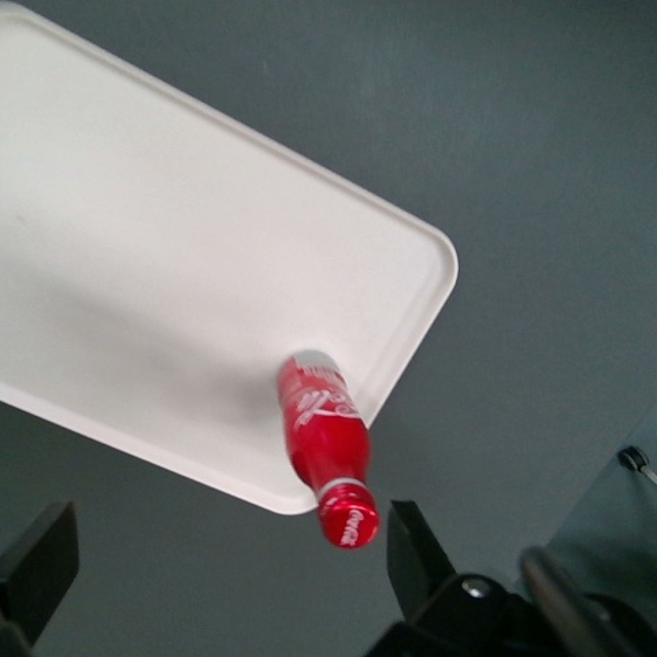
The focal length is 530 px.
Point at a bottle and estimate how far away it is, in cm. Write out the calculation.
Pixel: (327, 441)
Endpoints: (293, 466), (367, 432)
Size in pixels = sqrt((367 - 293)^2 + (466 - 432)^2) = 81 px
True size ≈ 4.3 cm
Depth = focal length * true size / size in pixels = 530 * 4.3 / 81 = 28.1 cm
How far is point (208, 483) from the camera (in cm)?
39.9
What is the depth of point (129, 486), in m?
0.397
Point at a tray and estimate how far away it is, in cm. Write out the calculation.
Pixel: (115, 275)
Endpoints: (101, 441), (233, 122)
Size in pixels = sqrt((233 - 101)^2 + (441 - 122)^2) = 345 px
True size ≈ 23.8 cm
Depth = focal length * true size / size in pixels = 530 * 23.8 / 345 = 36.6 cm
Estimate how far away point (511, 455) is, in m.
0.408
